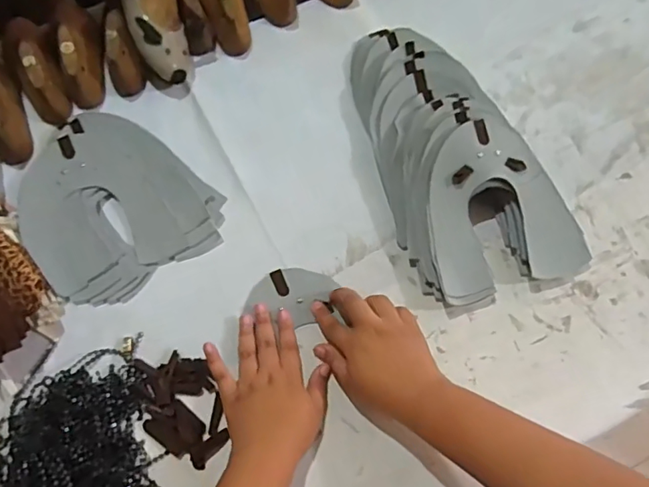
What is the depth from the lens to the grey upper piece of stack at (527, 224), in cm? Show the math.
Edge pixels: (486, 114), (485, 298)
True size across the line of sight ≈ 18.2 cm
Size in pixels = √((486 − 485)² + (298 − 114)²) = 184 px
Focal length ≈ 520 px
Depth = focal length × true size / size in pixels = 520 × 18.2 / 184 = 51.4 cm
